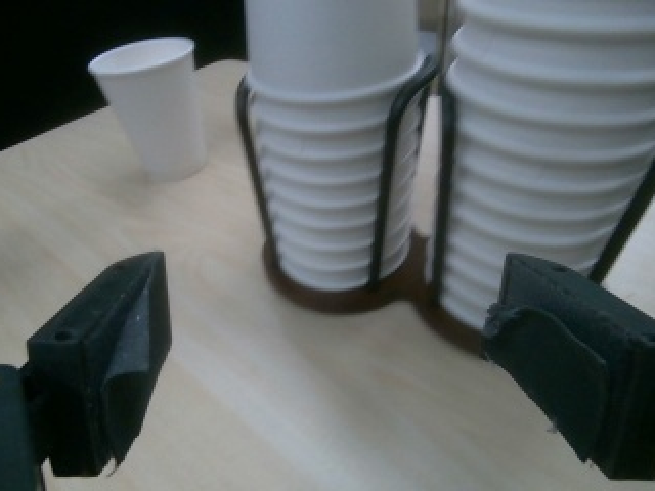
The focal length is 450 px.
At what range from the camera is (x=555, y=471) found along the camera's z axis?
199mm

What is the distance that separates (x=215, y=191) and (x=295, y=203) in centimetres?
17.9

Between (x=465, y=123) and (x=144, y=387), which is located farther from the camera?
(x=465, y=123)

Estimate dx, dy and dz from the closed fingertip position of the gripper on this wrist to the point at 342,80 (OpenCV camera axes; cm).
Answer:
(0.7, -7.7, 7.8)

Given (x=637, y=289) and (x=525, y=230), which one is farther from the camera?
(x=637, y=289)

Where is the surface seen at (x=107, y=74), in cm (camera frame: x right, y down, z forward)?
(-17.6, -13.7, 34.0)

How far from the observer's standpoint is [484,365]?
0.242 meters

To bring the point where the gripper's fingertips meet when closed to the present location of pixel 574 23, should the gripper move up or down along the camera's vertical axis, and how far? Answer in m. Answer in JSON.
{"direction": "up", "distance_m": 0.076}

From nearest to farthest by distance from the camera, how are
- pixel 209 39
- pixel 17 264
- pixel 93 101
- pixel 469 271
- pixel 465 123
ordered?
pixel 465 123 → pixel 469 271 → pixel 17 264 → pixel 93 101 → pixel 209 39

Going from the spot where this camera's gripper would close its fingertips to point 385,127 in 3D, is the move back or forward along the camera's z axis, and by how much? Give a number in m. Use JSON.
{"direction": "forward", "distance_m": 0.096}

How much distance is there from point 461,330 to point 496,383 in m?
0.031

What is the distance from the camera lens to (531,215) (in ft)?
0.624

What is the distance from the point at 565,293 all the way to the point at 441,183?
13.2 cm

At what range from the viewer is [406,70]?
20.6 cm

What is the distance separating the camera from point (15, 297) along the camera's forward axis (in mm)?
305

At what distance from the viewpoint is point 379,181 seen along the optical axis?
0.747 feet

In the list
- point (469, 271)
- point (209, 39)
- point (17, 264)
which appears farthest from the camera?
point (209, 39)

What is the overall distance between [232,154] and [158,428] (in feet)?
0.956

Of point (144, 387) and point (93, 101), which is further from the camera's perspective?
point (93, 101)

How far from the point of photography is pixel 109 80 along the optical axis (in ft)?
1.128

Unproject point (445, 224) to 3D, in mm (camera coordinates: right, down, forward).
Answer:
(56, -10, 221)

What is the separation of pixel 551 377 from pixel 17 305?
338 millimetres

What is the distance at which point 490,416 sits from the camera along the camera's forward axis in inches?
8.66

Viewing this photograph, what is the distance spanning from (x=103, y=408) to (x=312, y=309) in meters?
0.214

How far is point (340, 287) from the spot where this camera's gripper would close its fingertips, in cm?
15.7

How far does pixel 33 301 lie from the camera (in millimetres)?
300

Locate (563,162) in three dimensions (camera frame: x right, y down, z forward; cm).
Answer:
(8.7, -3.1, 17.3)
